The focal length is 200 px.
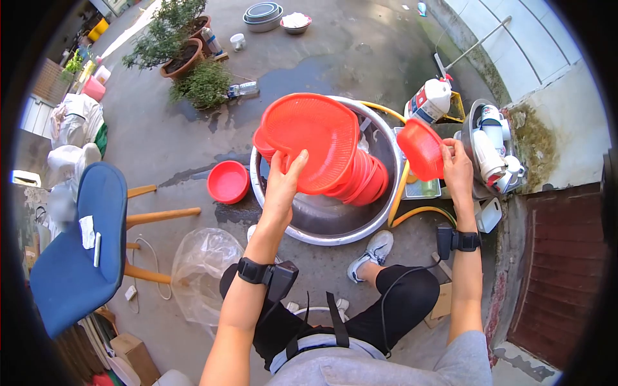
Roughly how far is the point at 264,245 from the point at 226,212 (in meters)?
0.613

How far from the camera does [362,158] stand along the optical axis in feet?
1.902

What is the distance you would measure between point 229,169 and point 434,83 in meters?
0.992

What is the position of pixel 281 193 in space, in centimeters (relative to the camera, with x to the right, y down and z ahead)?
(-4.9, -0.8, 28.9)

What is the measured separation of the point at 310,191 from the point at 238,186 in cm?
53.2

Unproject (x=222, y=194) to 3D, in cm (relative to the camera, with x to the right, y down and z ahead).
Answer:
(-37.4, -1.7, 74.9)

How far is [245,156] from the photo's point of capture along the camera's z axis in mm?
834

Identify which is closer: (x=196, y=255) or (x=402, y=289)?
(x=402, y=289)

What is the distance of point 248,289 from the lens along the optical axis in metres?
0.277

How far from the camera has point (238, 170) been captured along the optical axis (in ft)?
2.531

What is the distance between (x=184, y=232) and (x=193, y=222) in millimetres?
89

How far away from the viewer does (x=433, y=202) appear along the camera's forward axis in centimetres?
71.3

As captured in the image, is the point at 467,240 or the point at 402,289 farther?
the point at 402,289

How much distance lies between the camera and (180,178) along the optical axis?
0.809 metres

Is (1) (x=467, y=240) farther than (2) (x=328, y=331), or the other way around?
(2) (x=328, y=331)

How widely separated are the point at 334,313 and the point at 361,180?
0.406 metres

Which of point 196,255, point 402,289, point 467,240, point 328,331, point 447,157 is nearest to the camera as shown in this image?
point 467,240

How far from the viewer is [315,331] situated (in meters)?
0.435

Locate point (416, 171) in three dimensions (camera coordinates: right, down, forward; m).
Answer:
(0.257, -0.070, 0.447)

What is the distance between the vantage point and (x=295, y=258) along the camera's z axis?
0.798 meters

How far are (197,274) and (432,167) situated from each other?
3.310ft

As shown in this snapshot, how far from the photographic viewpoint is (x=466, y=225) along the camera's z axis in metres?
0.275

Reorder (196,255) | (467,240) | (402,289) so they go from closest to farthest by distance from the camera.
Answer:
(467,240) → (402,289) → (196,255)
